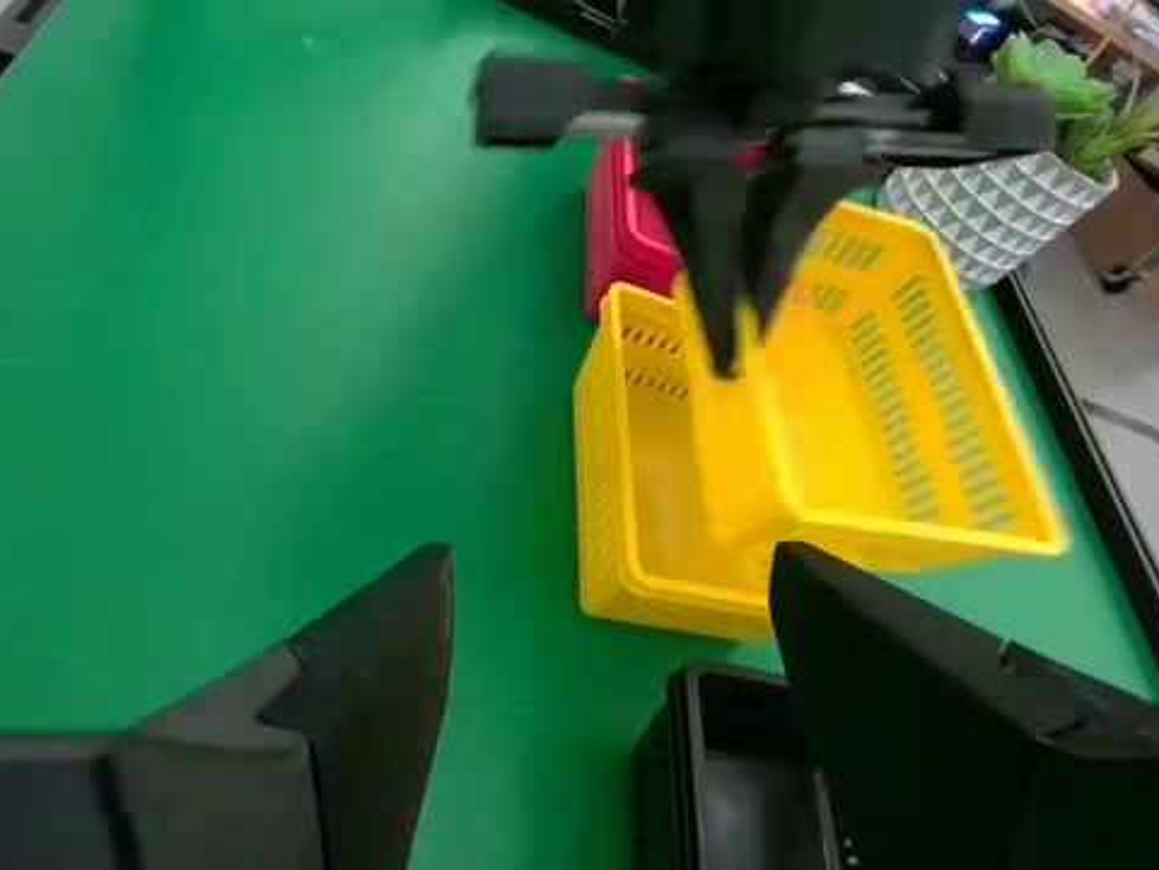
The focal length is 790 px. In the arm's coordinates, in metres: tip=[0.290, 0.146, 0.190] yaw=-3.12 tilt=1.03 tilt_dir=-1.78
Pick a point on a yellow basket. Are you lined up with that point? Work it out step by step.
Yellow basket: pixel (863, 455)
Going straight down, the gripper lands at: (369, 817)
Offset right in the picture ≈ 0.191 m
Offset up in the picture ≈ 0.151 m
Picture right, in the arm's axes = (cos(yaw), sin(yaw)) = (cos(-3.12), sin(-3.12)) = (-1.000, -0.022)
Picture up, in the arm's axes = (-sin(yaw), cos(yaw)) = (0.022, -1.000)
Move = offset right × picture right + offset up × picture up = 0.191 × (-1.000, -0.022) + 0.151 × (0.022, -1.000) = (-0.188, -0.155) m
Goal = tip + move = (0.290, 0.146) + (-0.188, -0.155) = (0.102, -0.009) m
Distance to move = √((-0.188)² + (-0.155)²) = 0.244 m
Lined up (within 0.02 m)? 0.244 ≥ 0.02, so no
